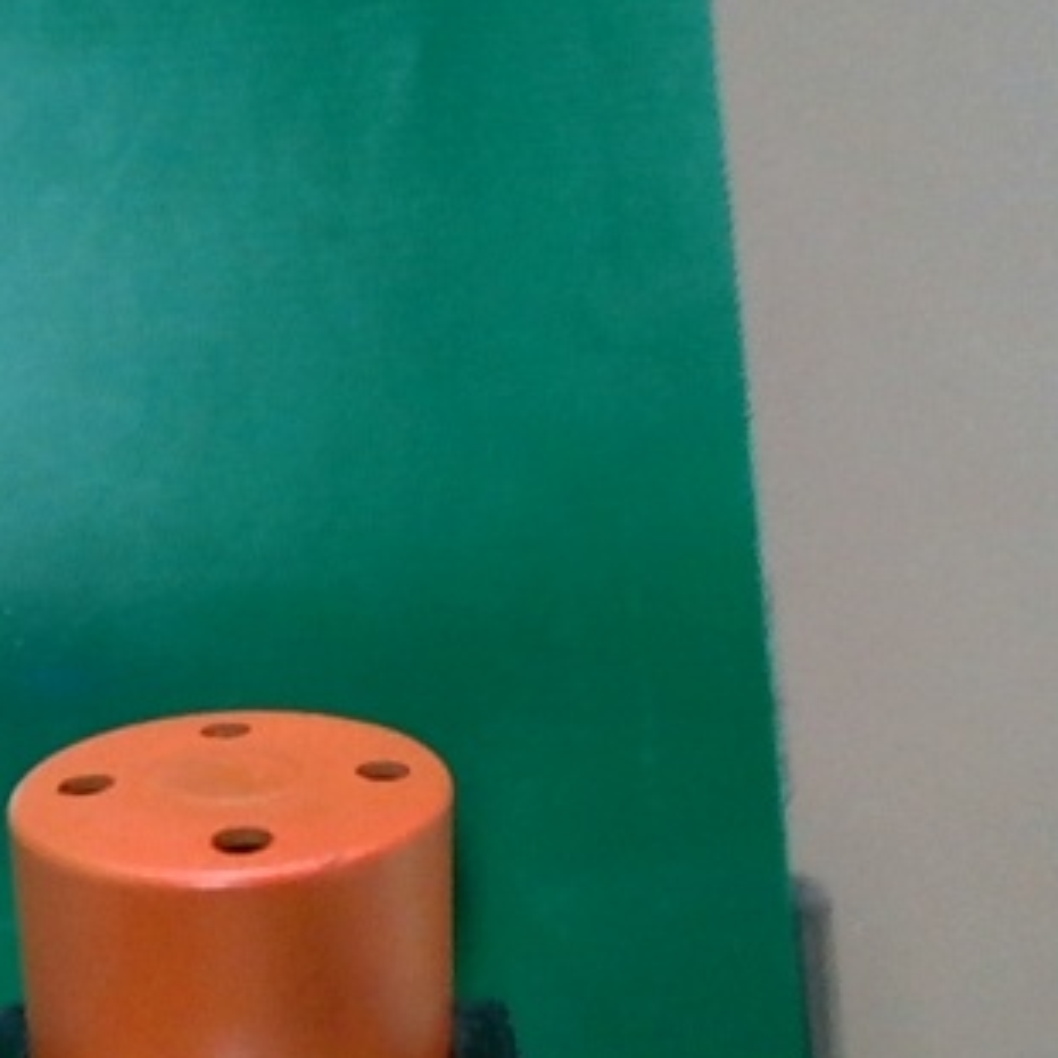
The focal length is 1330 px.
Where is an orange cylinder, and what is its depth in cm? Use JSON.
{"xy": [230, 875], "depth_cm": 11.7}
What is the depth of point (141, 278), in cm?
17.6
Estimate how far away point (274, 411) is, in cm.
17.7
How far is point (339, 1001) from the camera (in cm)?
12.2
